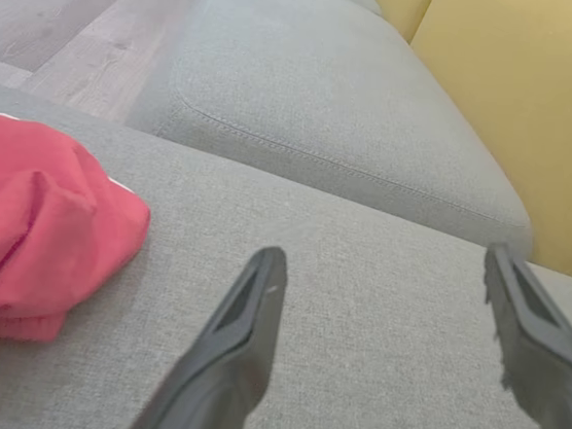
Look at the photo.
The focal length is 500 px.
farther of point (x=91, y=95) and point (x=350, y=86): Point (x=91, y=95).
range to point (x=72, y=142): 11 inches.
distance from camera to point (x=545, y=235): 29 inches.
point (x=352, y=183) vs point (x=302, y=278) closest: Point (x=302, y=278).
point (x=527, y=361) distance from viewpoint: 3 inches.
